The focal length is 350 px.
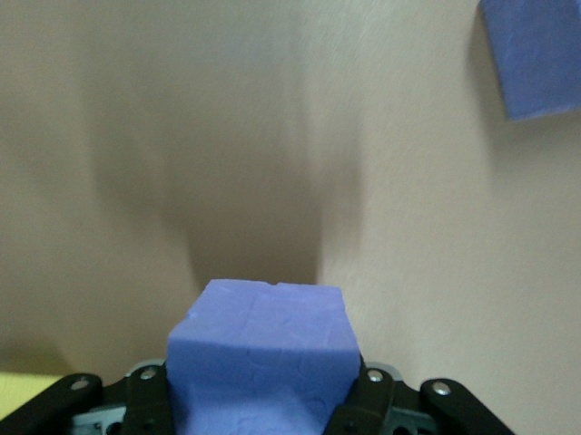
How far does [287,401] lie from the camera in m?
0.110

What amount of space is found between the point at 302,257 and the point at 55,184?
0.474 feet

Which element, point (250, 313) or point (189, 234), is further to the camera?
point (189, 234)

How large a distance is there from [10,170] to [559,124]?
0.298 m

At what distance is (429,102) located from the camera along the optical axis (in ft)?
0.596

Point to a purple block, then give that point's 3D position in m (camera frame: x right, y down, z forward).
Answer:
[260,358], at (-0.010, 0.042, 0.109)

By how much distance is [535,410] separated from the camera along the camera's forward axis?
0.697ft

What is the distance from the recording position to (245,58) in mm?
181

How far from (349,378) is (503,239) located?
13.5 cm

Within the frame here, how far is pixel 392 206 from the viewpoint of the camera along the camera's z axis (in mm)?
192

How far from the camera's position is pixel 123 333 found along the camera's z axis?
0.211 metres

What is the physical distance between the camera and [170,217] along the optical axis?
0.647ft

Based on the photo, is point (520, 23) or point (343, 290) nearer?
point (520, 23)

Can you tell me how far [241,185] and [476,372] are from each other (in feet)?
0.582

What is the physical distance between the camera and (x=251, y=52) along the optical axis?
0.180 m

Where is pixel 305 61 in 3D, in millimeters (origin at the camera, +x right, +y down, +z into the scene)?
(6, -82, 180)

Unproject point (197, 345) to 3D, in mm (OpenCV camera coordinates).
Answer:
(-30, 39, 108)

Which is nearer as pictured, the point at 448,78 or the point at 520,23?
the point at 520,23
